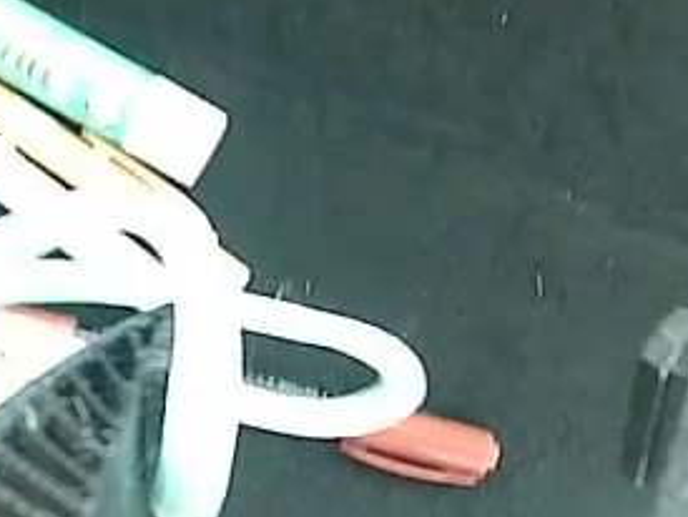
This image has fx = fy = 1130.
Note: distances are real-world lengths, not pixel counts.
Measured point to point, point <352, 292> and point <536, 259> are 5cm apart.
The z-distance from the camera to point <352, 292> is 32cm.
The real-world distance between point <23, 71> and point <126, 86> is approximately 3cm.
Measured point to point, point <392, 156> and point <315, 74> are 3cm apart.
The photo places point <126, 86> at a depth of 30cm.
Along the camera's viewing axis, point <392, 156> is 32cm out.
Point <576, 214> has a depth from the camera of 33cm.
